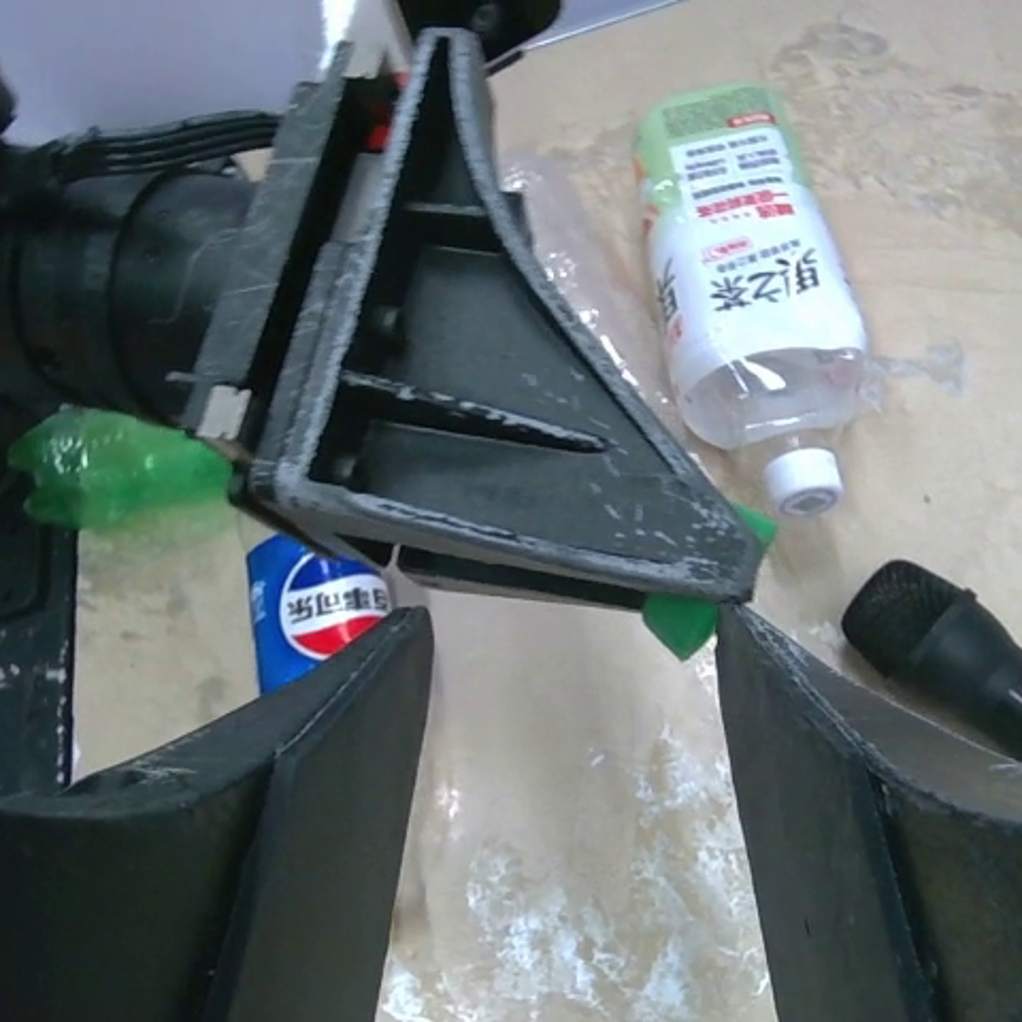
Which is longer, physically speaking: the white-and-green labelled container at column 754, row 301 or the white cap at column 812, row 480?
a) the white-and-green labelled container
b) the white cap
a
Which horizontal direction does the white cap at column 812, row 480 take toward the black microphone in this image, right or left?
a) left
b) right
b
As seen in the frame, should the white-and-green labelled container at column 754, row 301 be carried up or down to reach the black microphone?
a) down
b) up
a
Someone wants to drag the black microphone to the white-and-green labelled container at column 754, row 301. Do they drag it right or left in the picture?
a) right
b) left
b
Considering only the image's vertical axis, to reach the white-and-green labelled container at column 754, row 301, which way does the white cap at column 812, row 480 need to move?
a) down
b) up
b
